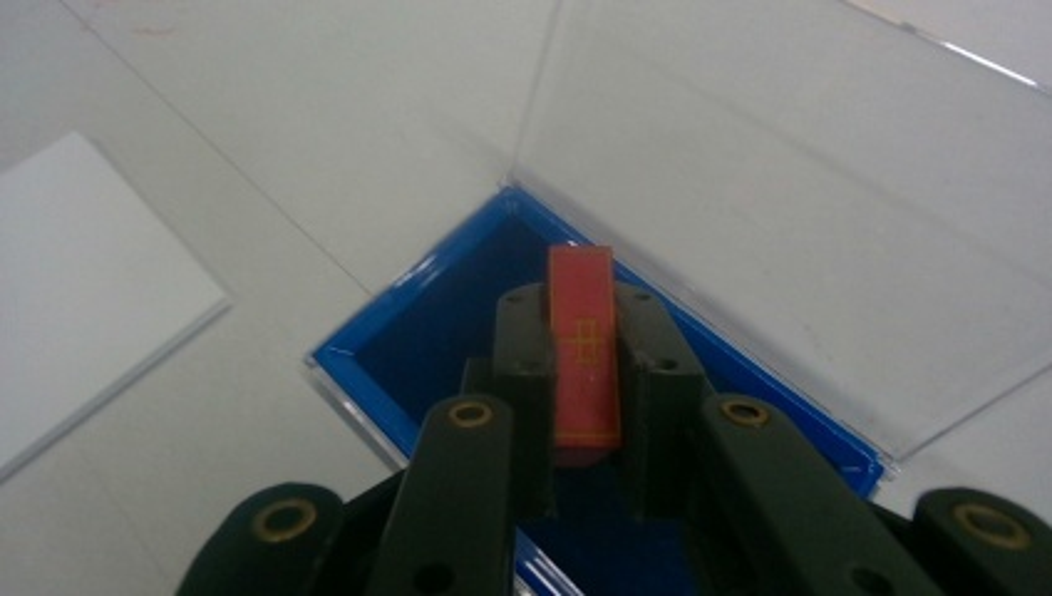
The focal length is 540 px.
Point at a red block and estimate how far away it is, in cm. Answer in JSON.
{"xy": [584, 361], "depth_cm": 9.0}
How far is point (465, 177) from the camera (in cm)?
20.0
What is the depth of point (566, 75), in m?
0.224
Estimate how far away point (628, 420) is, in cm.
8.1
